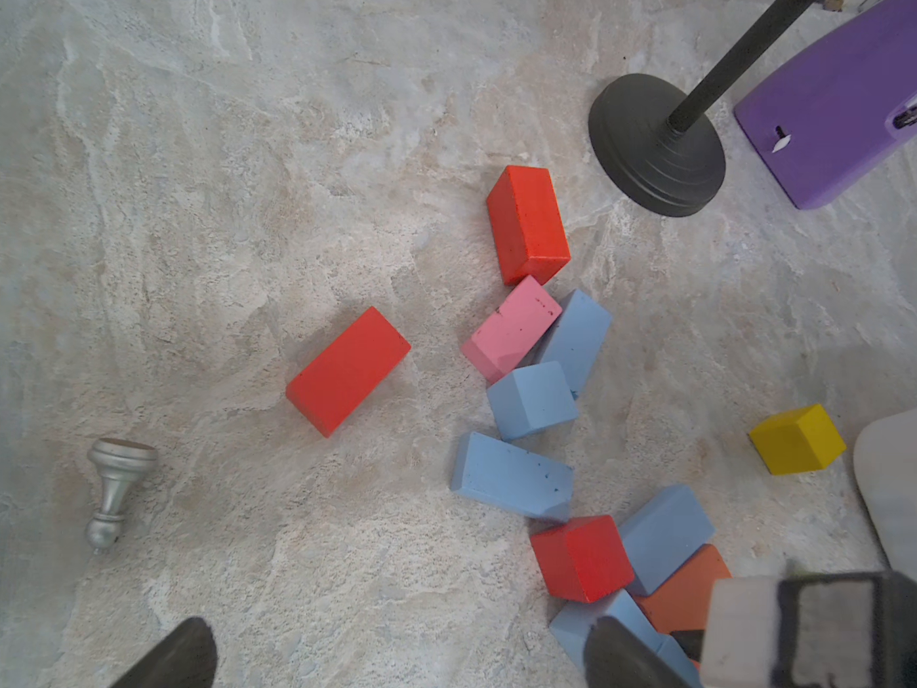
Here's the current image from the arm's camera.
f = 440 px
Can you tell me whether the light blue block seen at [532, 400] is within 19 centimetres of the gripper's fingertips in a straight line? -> Yes
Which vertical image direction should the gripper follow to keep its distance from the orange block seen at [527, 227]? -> down
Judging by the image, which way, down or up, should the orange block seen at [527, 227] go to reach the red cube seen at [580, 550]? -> down
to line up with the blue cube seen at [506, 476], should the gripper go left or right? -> right
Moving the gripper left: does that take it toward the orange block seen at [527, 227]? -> No
